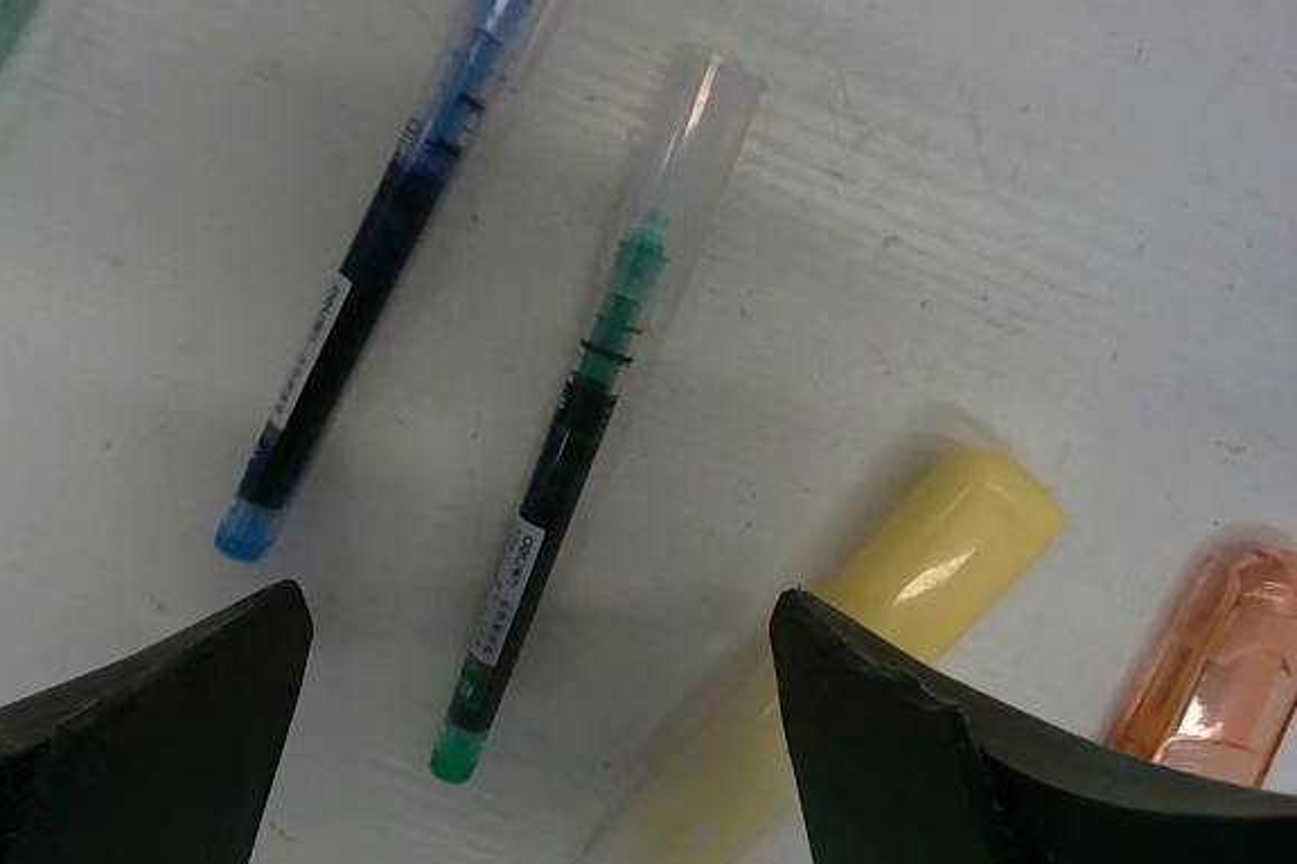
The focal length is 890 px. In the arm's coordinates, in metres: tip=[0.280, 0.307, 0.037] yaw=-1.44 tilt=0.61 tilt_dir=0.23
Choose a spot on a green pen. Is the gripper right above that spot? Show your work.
Green pen: at (576, 434)
Where the gripper would land: (548, 578)
Error right in the image ≈ 0.005 m
Error up in the image ≈ 0.028 m
Image right, in the arm's axes = (cos(yaw), sin(yaw)) = (cos(-1.44), sin(-1.44)) = (0.130, -0.991)
Image up, in the arm's axes = (-sin(yaw), cos(yaw)) = (0.991, 0.130)
Move = error right × image right + error up × image up = 0.005 × (0.130, -0.991) + 0.028 × (0.991, 0.130) = (0.028, -0.001) m
New position = tip + move = (0.280, 0.307) + (0.028, -0.001) = (0.308, 0.306) m
Length of the move = √(0.028² + (-0.001)²) = 0.028 m
Lined up (within 0.02 m)? 0.028 ≥ 0.02, so no
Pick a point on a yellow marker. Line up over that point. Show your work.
Yellow marker: at (932, 565)
Where the gripper would land: (548, 578)
Error right in the image ≈ 0.067 m
Error up in the image ≈ 0.007 m
Image right, in the arm's axes = (cos(yaw), sin(yaw)) = (cos(-1.44), sin(-1.44)) = (0.130, -0.991)
Image up, in the arm's axes = (-sin(yaw), cos(yaw)) = (0.991, 0.130)
Move = error right × image right + error up × image up = 0.067 × (0.130, -0.991) + 0.007 × (0.991, 0.130) = (0.016, -0.065) m
New position = tip + move = (0.280, 0.307) + (0.016, -0.065) = (0.296, 0.242) m
Length of the move = √(0.016² + (-0.065)²) = 0.067 m
Lined up already (within 0.02 m)? 0.067 ≥ 0.02, so no
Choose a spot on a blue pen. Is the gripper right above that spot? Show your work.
Blue pen: at (384, 267)
Where the gripper would land: (548, 578)
Error right in the image ≈ -0.028 m
Error up in the image ≈ 0.056 m
Image right, in the arm's axes = (cos(yaw), sin(yaw)) = (cos(-1.44), sin(-1.44)) = (0.130, -0.991)
Image up, in the arm's axes = (-sin(yaw), cos(yaw)) = (0.991, 0.130)
Move = error right × image right + error up × image up = -0.028 × (0.130, -0.991) + 0.056 × (0.991, 0.130) = (0.052, 0.035) m
New position = tip + move = (0.280, 0.307) + (0.052, 0.035) = (0.332, 0.342) m
Length of the move = √(0.052² + 0.035²) = 0.063 m
Lined up (within 0.02 m)? 0.063 ≥ 0.02, so no
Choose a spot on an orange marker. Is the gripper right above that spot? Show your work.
Orange marker: at (1221, 659)
Where the gripper would land: (548, 578)
Error right in the image ≈ 0.124 m
Error up in the image ≈ -0.012 m
Image right, in the arm's axes = (cos(yaw), sin(yaw)) = (cos(-1.44), sin(-1.44)) = (0.130, -0.991)
Image up, in the arm's axes = (-sin(yaw), cos(yaw)) = (0.991, 0.130)
Move = error right × image right + error up × image up = 0.124 × (0.130, -0.991) + (-0.012) × (0.991, 0.130) = (0.004, -0.124) m
New position = tip + move = (0.280, 0.307) + (0.004, -0.124) = (0.284, 0.183) m
Length of the move = √(0.004² + (-0.124)²) = 0.124 m
Lined up (within 0.02 m)? 0.124 ≥ 0.02, so no
